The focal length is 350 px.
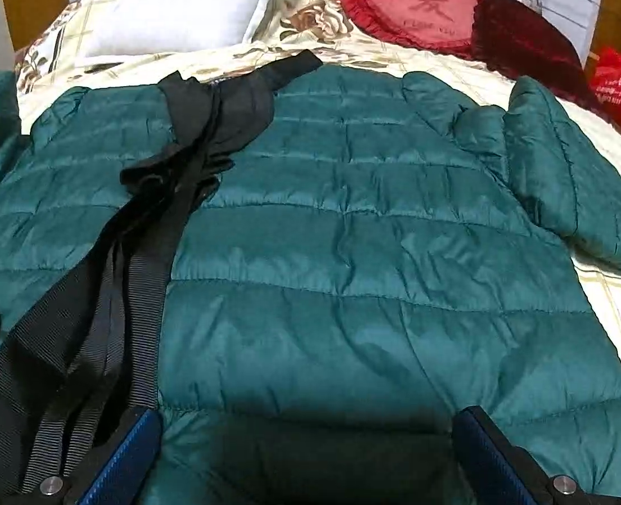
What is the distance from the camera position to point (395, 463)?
0.08 m

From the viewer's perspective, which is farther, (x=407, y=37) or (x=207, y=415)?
(x=407, y=37)

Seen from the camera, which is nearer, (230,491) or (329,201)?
(230,491)

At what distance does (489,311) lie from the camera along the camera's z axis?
0.403 feet

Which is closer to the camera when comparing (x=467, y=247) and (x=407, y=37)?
(x=467, y=247)

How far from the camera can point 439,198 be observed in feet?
0.56

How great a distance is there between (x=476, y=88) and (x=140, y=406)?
1.794 ft

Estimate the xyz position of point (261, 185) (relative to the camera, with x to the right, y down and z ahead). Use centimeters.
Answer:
(-2.4, -3.4, 17.2)

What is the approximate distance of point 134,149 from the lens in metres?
0.21

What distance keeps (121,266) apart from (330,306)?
0.276 feet

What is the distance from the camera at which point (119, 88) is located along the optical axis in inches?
12.11

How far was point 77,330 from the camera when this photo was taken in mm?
104

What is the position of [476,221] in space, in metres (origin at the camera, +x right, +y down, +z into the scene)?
(0.084, -0.018, 0.162)

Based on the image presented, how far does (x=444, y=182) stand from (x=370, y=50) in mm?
490

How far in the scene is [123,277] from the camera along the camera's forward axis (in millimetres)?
120

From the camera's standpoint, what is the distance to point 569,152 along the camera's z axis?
0.599 feet

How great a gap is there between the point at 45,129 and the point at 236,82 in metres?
0.20
